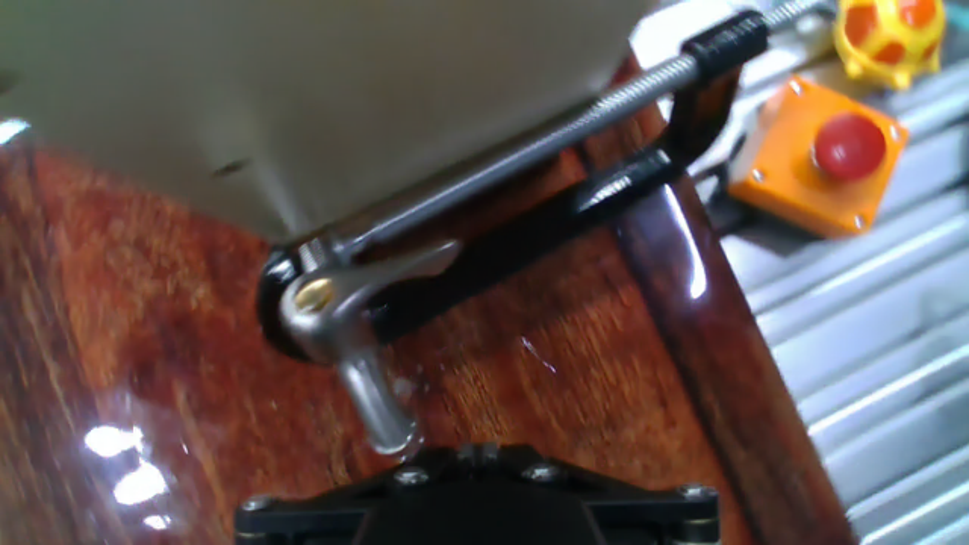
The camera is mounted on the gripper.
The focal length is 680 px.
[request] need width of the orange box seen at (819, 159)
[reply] 7.9 centimeters
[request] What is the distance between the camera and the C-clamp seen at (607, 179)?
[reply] 41.4 centimeters
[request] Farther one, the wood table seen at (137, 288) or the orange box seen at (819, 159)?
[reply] the wood table
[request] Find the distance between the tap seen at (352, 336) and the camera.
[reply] 26.8 centimeters
